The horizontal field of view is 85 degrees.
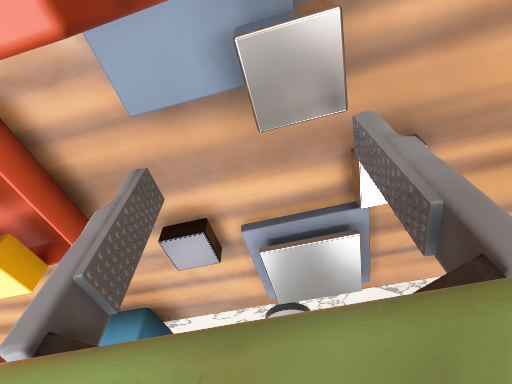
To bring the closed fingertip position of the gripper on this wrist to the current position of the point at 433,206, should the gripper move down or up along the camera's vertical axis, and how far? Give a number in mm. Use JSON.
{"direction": "down", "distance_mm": 20}

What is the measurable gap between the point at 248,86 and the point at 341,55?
4.6 centimetres

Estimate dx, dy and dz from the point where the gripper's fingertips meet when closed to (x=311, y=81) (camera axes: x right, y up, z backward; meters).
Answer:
(0.031, 0.039, 0.005)

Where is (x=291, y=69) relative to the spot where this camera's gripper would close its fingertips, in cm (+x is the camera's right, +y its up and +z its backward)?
(2.0, 4.3, 0.9)

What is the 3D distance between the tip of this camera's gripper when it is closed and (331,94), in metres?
0.054

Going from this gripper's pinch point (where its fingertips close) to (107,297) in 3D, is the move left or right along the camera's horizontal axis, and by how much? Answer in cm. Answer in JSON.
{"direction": "left", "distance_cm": 4.9}

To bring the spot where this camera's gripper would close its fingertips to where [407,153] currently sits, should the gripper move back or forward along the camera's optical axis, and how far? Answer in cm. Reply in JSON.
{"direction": "back", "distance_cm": 5.0}

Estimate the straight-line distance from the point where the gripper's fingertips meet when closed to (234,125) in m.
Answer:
0.092

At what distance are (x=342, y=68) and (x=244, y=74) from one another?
1.88 inches

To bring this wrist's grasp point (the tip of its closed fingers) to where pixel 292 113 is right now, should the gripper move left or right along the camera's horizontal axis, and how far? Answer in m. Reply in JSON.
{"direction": "right", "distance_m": 0.022}

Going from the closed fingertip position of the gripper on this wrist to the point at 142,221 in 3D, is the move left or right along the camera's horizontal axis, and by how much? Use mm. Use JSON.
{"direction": "left", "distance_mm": 49}

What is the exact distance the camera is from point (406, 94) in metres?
0.217

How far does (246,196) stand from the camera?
10.80 inches

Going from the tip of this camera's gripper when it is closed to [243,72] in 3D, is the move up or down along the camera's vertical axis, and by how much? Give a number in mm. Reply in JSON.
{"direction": "up", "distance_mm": 42}

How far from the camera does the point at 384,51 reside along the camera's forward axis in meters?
0.197

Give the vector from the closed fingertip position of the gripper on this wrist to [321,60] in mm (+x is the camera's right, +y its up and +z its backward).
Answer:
(34, 47, 11)

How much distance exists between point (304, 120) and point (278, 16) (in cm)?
5.2

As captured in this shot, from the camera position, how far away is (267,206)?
283mm

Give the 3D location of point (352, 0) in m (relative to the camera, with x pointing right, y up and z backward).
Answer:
(0.061, 0.121, -0.178)

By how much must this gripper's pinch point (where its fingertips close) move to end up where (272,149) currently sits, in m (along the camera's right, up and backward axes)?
(0.017, 0.021, -0.098)
